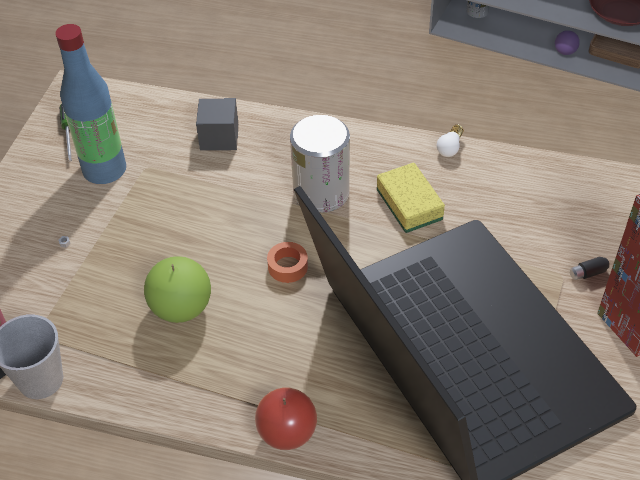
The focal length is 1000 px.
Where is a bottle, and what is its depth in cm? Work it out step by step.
Pixel: (89, 111)
Edge pixels: (64, 109), (110, 98)
Size in pixels = sqrt((110 - 64)**2 + (109 - 98)**2) = 47 px
True size ~ 5.8 cm
Depth = focal length * true size / size in pixels = 1000 * 5.8 / 47 = 123.4 cm
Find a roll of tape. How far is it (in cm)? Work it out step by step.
Pixel: (289, 271)
Edge pixels: (267, 262), (307, 262)
Size in pixels = 307 - 267 = 40 px
True size ~ 4.9 cm
Depth = focal length * true size / size in pixels = 1000 * 4.9 / 40 = 122.5 cm
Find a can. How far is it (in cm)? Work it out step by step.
Pixel: (321, 161)
Edge pixels: (292, 164), (349, 164)
Size in pixels = 349 - 292 = 57 px
True size ~ 7.1 cm
Depth = focal length * true size / size in pixels = 1000 * 7.1 / 57 = 124.6 cm
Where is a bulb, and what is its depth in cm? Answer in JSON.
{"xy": [450, 141], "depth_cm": 133.6}
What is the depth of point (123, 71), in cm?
276.0
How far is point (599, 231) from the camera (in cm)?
126.9
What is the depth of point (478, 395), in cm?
110.2
